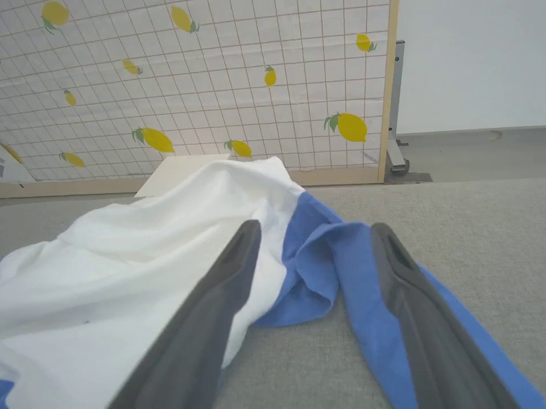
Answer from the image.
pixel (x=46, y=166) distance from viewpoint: 1.070 m
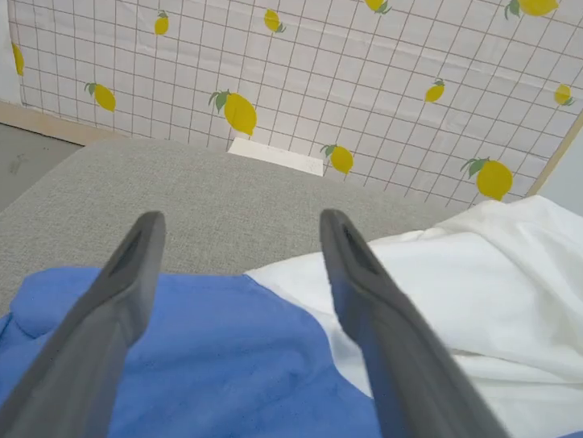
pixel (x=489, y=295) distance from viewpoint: 0.277 m
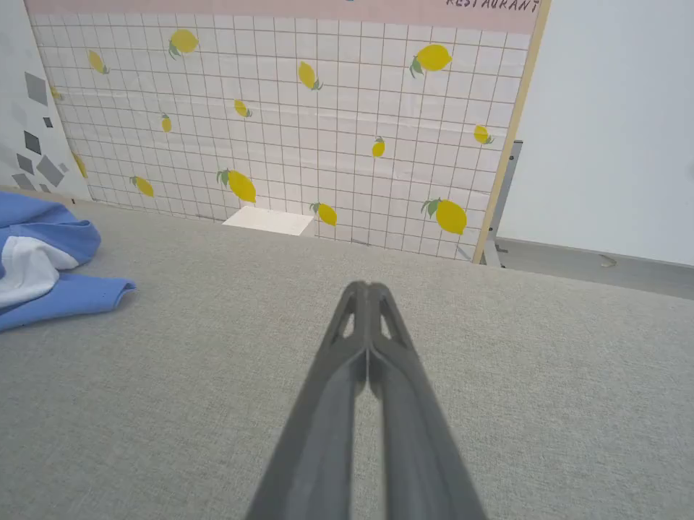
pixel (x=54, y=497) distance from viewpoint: 0.197 m
